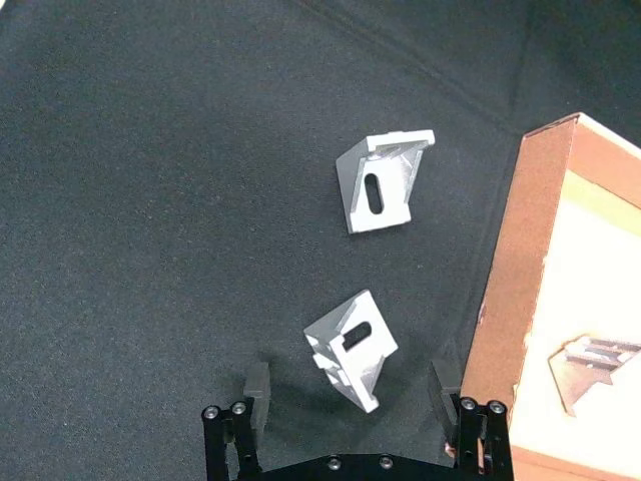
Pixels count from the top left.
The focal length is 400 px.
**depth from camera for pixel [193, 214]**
~182 mm.

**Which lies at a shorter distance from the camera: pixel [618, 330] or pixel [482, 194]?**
Pixel [482, 194].

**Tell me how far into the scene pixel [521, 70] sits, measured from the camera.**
~257 mm.

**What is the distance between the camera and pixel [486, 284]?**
~234 mm.

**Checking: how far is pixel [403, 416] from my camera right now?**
~211 mm.

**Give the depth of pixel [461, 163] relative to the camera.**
~234 mm.

